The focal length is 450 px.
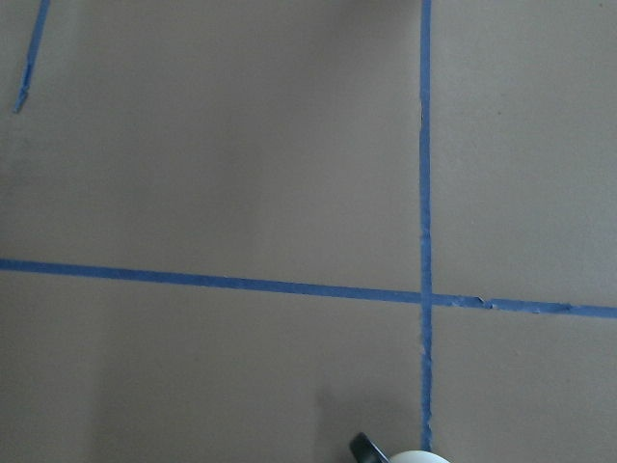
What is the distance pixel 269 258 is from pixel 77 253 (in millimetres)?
175

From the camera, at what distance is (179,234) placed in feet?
1.354

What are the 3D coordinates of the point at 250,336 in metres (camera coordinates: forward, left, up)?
(0.393, 0.051, -0.090)

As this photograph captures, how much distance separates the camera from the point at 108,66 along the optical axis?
45.0 cm

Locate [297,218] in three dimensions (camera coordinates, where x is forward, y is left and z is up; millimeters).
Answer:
(416, 10, 14)

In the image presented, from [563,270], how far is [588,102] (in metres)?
0.173

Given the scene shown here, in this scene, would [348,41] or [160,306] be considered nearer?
[160,306]

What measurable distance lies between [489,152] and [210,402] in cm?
34.3

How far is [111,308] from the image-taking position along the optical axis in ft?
1.306

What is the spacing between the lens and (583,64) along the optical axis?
0.451m

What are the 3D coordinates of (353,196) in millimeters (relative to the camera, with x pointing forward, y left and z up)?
(421, -42, 35)

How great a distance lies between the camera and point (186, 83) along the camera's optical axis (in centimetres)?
44.6

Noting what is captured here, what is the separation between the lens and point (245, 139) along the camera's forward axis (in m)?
0.433

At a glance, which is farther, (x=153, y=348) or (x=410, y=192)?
(x=410, y=192)

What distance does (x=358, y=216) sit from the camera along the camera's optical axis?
0.417 m

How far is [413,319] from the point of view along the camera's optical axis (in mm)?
396

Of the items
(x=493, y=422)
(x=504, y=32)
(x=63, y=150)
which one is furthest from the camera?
(x=504, y=32)

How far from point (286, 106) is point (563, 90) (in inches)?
10.87

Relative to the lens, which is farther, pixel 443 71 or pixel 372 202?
pixel 443 71

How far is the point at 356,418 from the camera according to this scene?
379mm

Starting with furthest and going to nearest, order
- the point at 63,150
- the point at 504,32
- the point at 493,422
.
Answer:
the point at 504,32 → the point at 63,150 → the point at 493,422

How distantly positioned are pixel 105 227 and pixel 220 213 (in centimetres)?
10.6

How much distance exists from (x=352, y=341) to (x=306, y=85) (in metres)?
0.252
